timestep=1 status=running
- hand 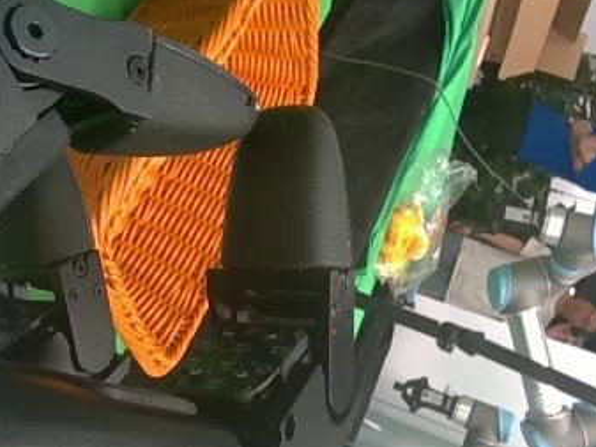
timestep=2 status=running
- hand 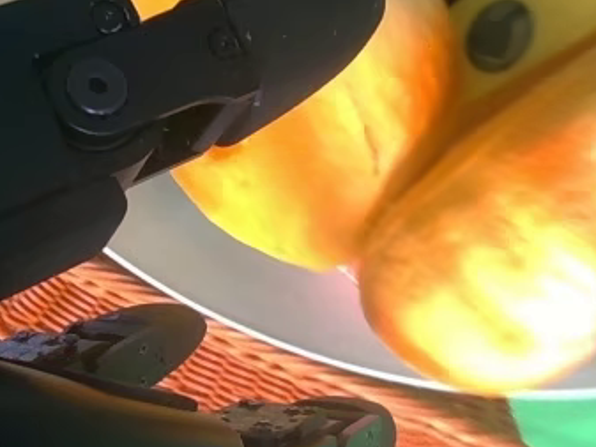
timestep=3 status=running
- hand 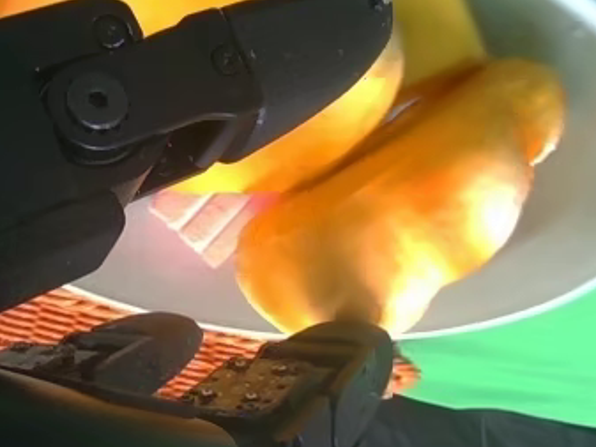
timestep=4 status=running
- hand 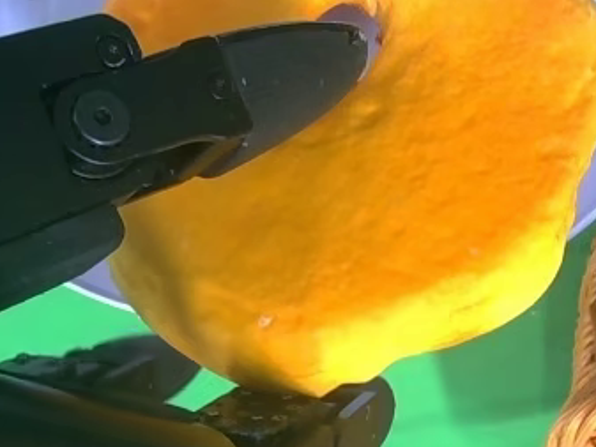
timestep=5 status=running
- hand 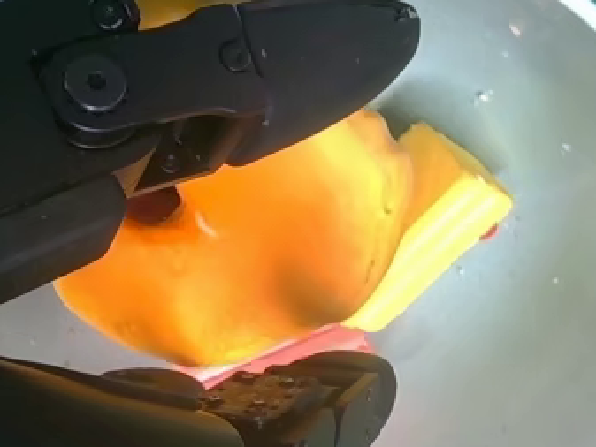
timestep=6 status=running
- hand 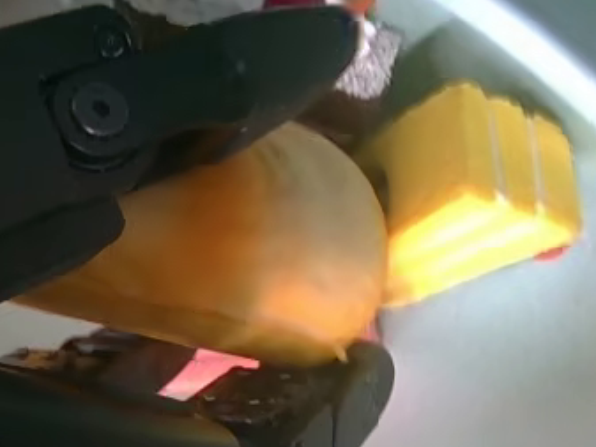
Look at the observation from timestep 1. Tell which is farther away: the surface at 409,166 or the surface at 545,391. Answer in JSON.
{"estimate": "surface at 545,391"}

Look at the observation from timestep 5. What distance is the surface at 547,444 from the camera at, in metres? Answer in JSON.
{"estimate_m": 0.21}

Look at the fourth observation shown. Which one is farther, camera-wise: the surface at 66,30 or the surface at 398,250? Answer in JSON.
{"estimate": "surface at 398,250"}

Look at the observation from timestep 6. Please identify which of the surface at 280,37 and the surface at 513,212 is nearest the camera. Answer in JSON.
{"estimate": "surface at 280,37"}

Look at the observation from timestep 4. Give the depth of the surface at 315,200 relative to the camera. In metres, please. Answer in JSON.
{"estimate_m": 0.13}

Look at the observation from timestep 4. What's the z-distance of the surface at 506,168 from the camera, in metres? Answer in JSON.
{"estimate_m": 0.13}

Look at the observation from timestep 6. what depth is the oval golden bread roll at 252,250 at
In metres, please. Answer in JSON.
{"estimate_m": 0.12}

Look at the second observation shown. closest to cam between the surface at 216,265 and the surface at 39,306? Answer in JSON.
{"estimate": "surface at 216,265"}

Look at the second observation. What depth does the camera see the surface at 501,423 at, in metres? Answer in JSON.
{"estimate_m": 0.30}

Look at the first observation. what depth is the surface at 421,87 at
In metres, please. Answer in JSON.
{"estimate_m": 1.23}

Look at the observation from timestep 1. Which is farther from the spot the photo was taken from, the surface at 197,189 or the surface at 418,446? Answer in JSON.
{"estimate": "surface at 418,446"}

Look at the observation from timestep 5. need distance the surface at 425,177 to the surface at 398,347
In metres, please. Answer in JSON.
{"estimate_m": 0.08}

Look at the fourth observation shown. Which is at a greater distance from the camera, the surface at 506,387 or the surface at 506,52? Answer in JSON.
{"estimate": "surface at 506,387"}

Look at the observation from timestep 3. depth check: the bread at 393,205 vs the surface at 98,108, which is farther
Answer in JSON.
{"estimate": "bread at 393,205"}

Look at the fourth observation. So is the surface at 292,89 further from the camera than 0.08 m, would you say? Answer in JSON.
{"estimate": true}

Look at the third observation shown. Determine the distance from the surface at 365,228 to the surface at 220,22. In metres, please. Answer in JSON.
{"estimate_m": 0.08}

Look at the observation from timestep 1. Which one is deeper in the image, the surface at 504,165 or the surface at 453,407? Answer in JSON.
{"estimate": "surface at 504,165"}

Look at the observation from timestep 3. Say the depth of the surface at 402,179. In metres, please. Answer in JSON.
{"estimate_m": 0.17}

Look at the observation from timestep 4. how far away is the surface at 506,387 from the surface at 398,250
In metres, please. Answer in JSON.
{"estimate_m": 0.21}

